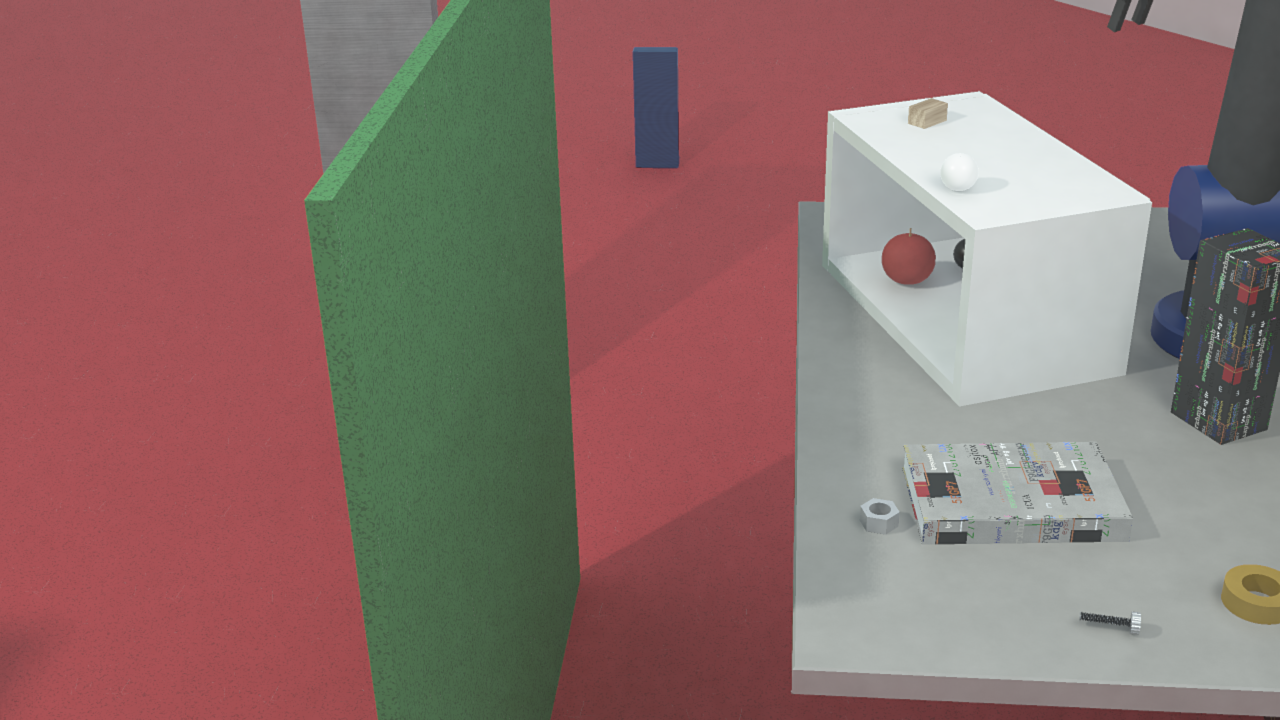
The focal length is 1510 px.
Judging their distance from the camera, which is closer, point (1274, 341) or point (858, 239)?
point (1274, 341)

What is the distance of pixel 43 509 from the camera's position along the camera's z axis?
8.865 ft

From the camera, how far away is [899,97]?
14.734 ft

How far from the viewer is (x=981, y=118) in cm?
180.0

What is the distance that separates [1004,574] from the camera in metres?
1.364

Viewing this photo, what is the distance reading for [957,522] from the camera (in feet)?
4.573

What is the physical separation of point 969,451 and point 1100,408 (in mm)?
206

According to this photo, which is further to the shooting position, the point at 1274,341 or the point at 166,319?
the point at 166,319

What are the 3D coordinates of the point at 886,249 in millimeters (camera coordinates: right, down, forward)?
(297, -133, 1823)

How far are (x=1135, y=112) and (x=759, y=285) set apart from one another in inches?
61.57

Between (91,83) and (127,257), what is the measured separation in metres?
1.404

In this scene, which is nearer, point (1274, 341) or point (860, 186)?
point (1274, 341)

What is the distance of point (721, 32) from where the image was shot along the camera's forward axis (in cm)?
509.6

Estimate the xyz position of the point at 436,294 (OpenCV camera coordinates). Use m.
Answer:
(-0.190, -0.061, 1.412)

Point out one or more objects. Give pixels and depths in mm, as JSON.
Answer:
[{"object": "block", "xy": [927, 113], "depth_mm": 1766}]

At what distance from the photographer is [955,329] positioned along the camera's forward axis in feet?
5.698

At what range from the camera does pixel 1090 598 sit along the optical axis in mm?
1331

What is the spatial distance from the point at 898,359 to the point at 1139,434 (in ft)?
0.918
